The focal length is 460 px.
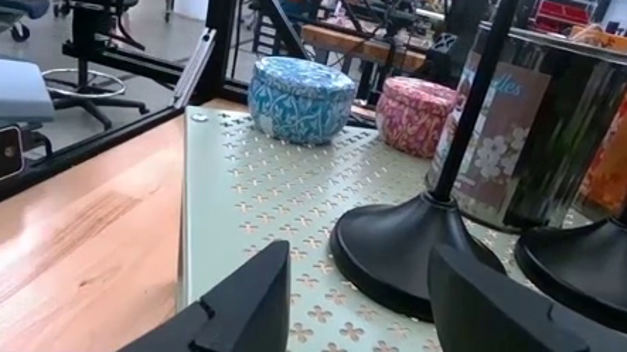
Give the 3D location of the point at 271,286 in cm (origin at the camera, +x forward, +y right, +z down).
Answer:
(8.1, -0.8, 2.0)

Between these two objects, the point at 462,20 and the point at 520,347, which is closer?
the point at 520,347

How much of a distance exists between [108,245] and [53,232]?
4.6cm

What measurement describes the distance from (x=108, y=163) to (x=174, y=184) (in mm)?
81

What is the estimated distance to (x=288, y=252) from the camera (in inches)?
3.90

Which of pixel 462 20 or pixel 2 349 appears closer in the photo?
pixel 2 349

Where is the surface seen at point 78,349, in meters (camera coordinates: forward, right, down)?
(0.276, -0.142, 0.106)

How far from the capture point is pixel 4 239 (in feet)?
1.176

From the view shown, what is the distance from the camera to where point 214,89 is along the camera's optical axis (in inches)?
31.07

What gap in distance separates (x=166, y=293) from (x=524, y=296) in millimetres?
307

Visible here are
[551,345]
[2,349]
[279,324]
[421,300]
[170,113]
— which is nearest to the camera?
[551,345]

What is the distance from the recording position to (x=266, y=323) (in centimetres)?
7.8

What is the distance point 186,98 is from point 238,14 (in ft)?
0.544

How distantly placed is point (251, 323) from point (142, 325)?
0.267 metres

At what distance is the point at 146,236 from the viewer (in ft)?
1.302

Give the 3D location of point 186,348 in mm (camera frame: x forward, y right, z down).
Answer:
(60, -17, 23)

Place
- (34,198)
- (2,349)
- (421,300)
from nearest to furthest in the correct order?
(421,300), (2,349), (34,198)

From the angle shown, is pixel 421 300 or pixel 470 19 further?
pixel 470 19

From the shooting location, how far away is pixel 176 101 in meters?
0.721

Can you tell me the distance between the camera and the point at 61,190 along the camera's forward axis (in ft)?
1.429

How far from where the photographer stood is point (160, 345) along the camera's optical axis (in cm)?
6.0

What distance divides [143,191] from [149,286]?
0.482 ft

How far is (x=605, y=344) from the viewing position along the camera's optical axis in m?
0.059
